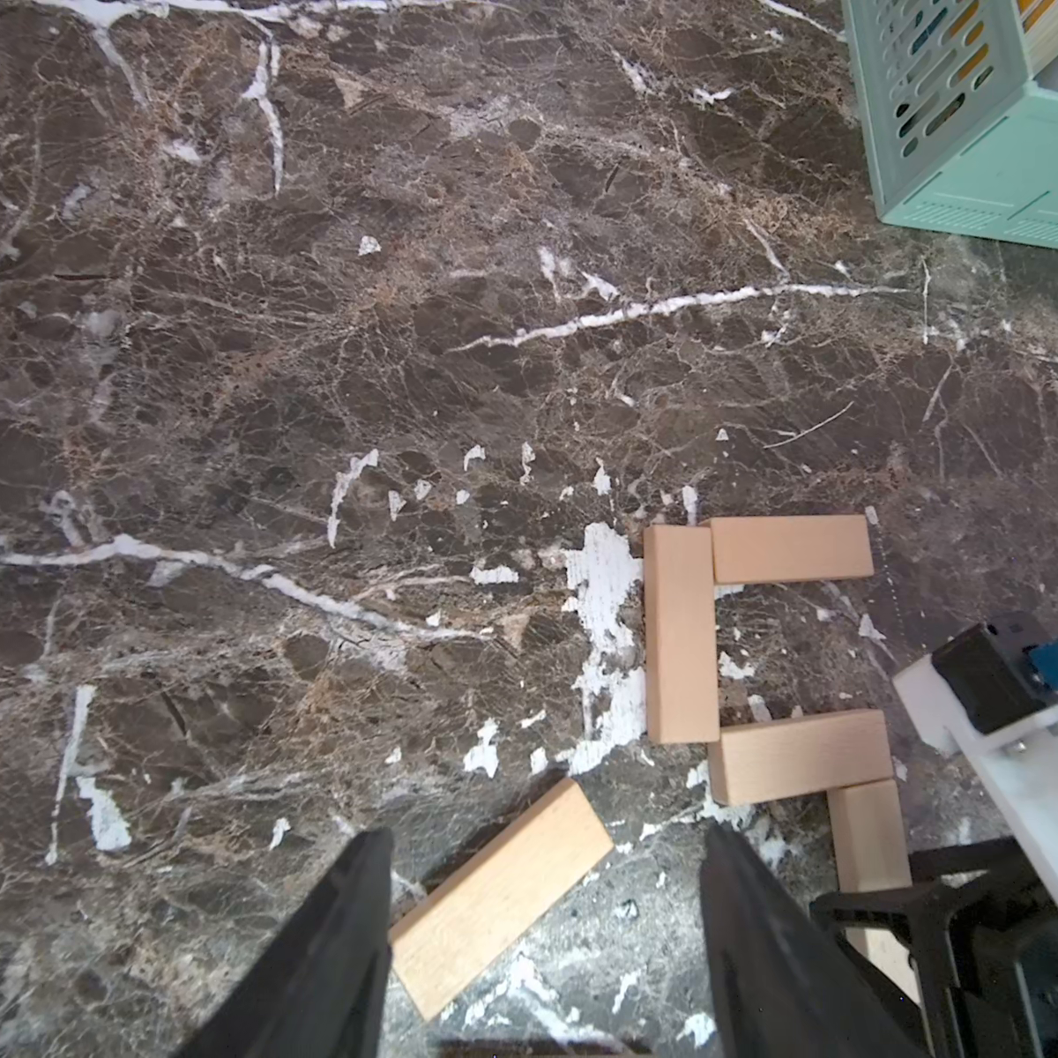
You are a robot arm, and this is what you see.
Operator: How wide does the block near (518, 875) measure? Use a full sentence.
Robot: For the block near (518, 875), the width is 0.033 meters.
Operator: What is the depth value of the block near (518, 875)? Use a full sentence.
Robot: The depth of the block near (518, 875) is 0.227 meters.
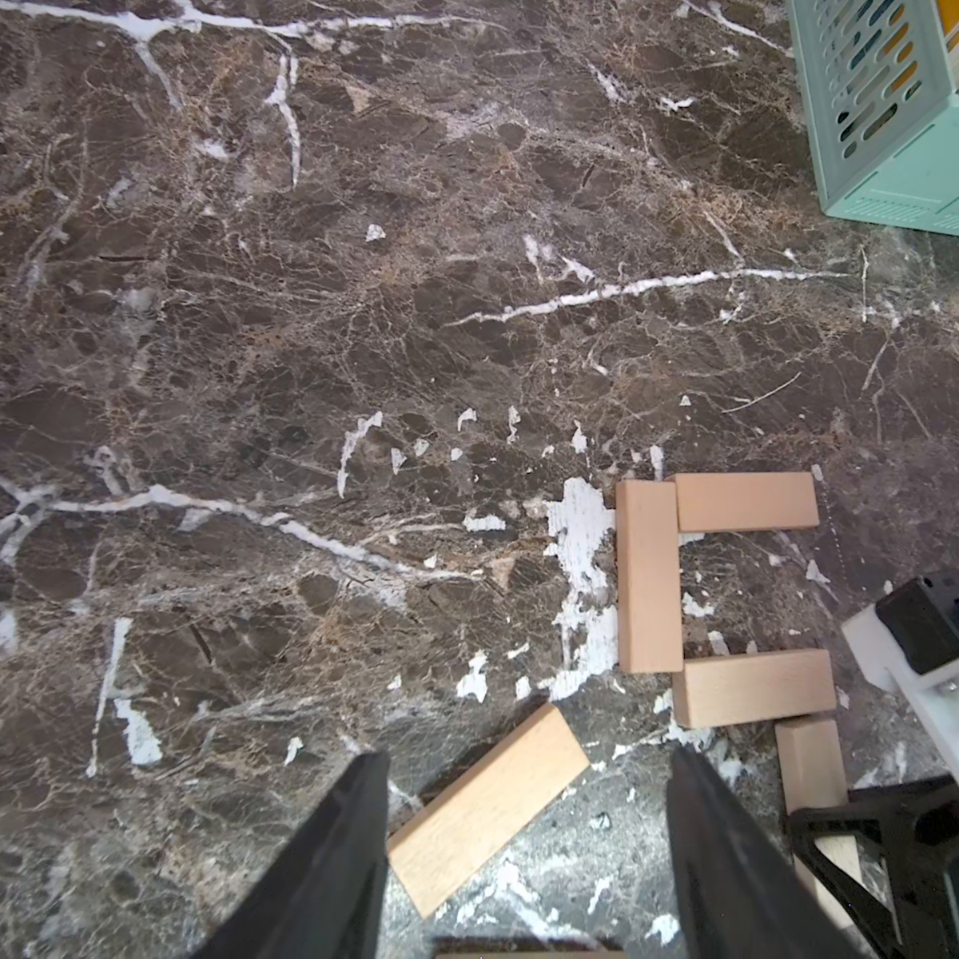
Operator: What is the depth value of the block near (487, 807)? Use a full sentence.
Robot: The depth of the block near (487, 807) is 0.229 meters.
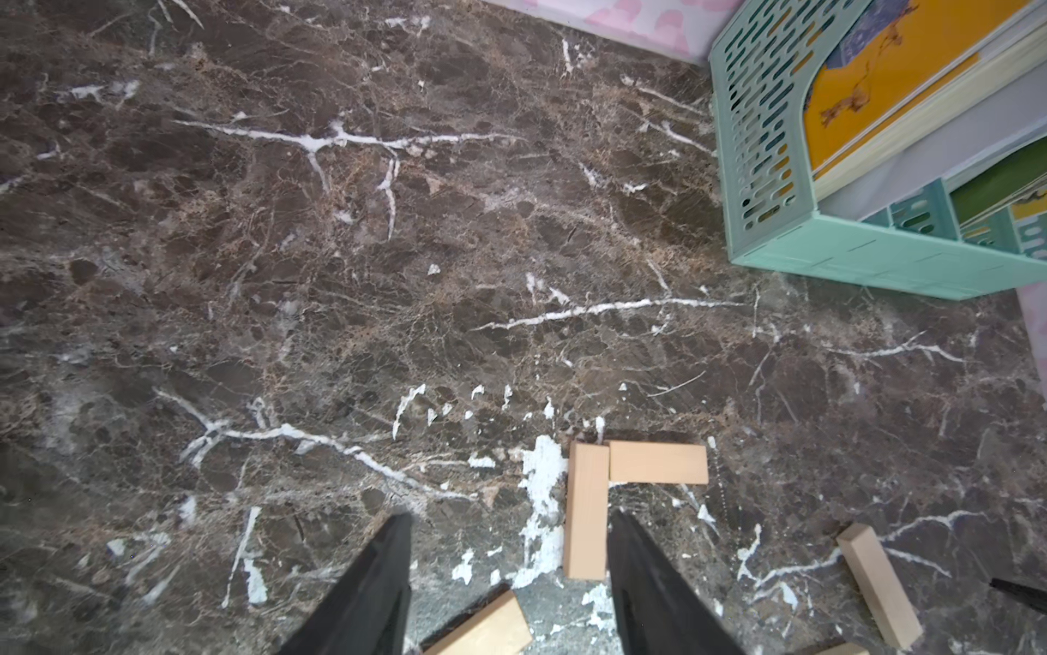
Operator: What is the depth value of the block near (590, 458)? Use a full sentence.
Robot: The depth of the block near (590, 458) is 0.285 meters.
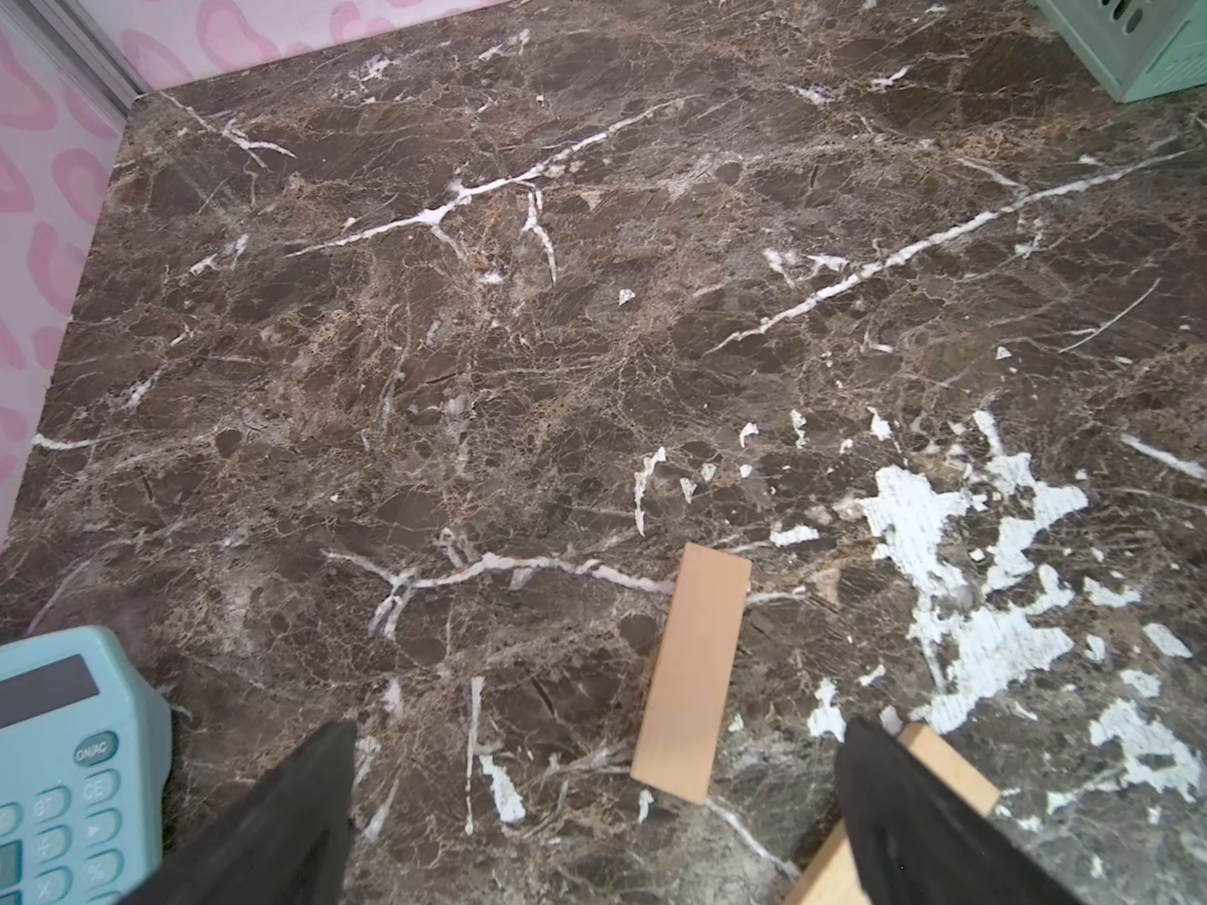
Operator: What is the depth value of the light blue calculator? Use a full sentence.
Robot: The depth of the light blue calculator is 0.213 meters.
